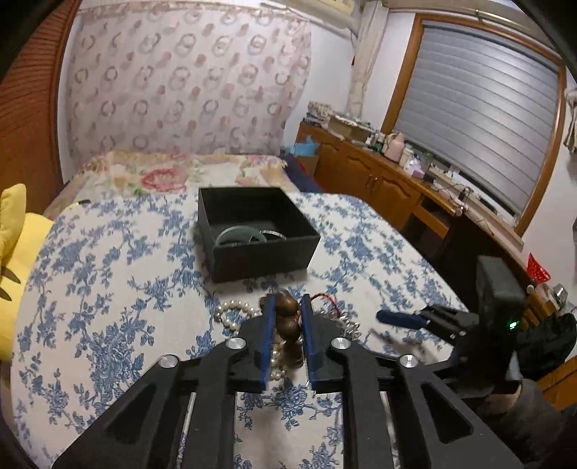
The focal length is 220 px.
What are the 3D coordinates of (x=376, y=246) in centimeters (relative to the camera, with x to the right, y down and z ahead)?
(16.6, 0.2, 39.4)

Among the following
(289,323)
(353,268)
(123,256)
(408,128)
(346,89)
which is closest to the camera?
(289,323)

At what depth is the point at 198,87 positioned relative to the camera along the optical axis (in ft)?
4.78

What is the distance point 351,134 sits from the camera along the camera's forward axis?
1.64m

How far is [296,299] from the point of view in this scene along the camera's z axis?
25.6 centimetres

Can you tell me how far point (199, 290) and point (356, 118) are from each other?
2.12 m

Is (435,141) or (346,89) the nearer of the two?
(435,141)

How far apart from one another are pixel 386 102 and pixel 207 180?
1794mm

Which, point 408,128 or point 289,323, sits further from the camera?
point 408,128

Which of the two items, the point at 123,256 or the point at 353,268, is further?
the point at 353,268

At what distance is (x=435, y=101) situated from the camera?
127.7cm

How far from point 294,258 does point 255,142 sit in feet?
6.90

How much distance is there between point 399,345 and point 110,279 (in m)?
0.36

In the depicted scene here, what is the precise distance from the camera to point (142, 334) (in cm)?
16.7

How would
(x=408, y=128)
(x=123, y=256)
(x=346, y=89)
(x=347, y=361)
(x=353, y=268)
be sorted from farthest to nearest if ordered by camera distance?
(x=346, y=89), (x=408, y=128), (x=353, y=268), (x=123, y=256), (x=347, y=361)

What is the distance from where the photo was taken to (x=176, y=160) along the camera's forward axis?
1.15 m

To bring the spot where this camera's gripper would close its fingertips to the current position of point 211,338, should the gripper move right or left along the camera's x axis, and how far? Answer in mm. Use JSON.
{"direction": "left", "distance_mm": 73}

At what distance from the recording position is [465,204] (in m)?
1.20

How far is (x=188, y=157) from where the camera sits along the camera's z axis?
3.948 feet

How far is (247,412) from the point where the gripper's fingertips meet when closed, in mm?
109

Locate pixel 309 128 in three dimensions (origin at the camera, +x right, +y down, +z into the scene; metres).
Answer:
(0.216, -1.195, 2.036)

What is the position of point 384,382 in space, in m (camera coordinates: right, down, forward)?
(0.033, 0.047, 0.060)

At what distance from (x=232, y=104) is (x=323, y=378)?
2188 mm

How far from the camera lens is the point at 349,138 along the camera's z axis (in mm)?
1659

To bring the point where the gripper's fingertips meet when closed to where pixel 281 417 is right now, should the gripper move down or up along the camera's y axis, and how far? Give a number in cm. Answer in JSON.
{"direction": "down", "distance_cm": 11.1}

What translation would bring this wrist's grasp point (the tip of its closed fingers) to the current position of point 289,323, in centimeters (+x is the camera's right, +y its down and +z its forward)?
(0.1, 0.9, -1.1)

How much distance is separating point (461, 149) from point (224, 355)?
1.96m
